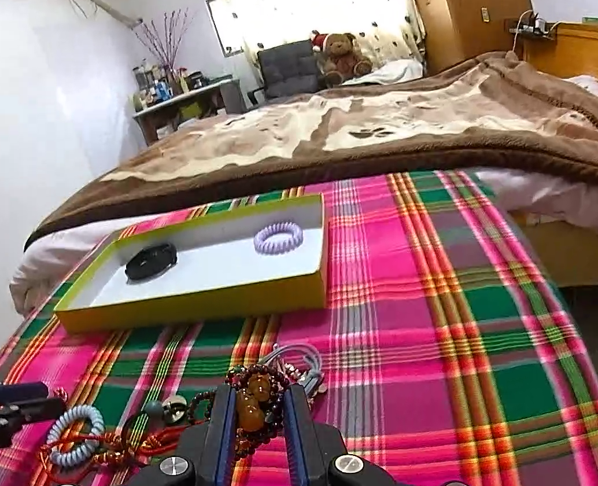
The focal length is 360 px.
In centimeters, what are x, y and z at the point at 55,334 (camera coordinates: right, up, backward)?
(-27.3, -9.3, -32.2)

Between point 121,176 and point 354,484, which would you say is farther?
point 121,176

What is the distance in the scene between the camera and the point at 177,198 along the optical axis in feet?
2.272

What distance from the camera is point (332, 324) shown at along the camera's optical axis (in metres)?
0.250

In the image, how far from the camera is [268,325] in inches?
10.39

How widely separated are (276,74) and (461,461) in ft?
8.891

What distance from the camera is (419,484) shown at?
13.5 cm

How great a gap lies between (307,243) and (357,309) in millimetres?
116

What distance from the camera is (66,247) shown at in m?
0.693

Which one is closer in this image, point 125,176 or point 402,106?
point 125,176

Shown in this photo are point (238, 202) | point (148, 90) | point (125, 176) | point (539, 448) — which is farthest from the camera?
point (148, 90)

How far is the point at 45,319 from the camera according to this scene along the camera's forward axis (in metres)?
0.356

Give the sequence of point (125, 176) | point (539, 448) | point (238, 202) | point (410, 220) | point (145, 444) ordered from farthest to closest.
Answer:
point (125, 176) → point (238, 202) → point (410, 220) → point (145, 444) → point (539, 448)

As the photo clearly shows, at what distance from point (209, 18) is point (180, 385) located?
2.957 meters

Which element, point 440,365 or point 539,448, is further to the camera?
point 440,365

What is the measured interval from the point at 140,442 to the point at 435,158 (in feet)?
1.880

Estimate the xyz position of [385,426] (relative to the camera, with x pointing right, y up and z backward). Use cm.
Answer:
(4.9, -9.6, -17.0)

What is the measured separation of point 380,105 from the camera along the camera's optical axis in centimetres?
131.1

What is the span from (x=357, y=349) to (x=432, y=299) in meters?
0.071

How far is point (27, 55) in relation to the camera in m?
1.377

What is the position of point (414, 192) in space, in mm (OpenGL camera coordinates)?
(136, 62, -403)

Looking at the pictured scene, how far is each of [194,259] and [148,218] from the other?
37.8cm

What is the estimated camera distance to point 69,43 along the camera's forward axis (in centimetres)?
172.4
